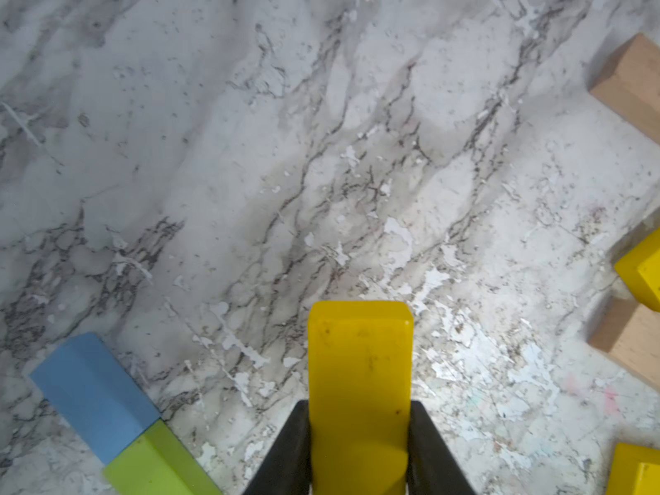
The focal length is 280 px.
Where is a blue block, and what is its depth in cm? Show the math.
Location: (81, 377)
Edge pixels: (56, 349), (134, 440)
Span in the image = √((134 - 56)² + (440 - 349)²) = 120 px
Physical span ≈ 6.0 cm
Distance = focal length · physical span / span in the image = 280 · 6.0 / 120 = 14.0 cm
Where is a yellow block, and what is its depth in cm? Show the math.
Location: (357, 332)
Edge pixels: (309, 399), (410, 399)
Span in the image = 410 - 309 = 101 px
Physical span ≈ 2.8 cm
Distance = focal length · physical span / span in the image = 280 · 2.8 / 101 = 7.8 cm
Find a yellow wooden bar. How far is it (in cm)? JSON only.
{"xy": [648, 474], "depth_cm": 14.4}
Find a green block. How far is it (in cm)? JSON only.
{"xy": [155, 469], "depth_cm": 14.6}
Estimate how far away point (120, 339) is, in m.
0.159
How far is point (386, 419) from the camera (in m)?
0.078
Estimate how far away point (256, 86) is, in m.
0.152
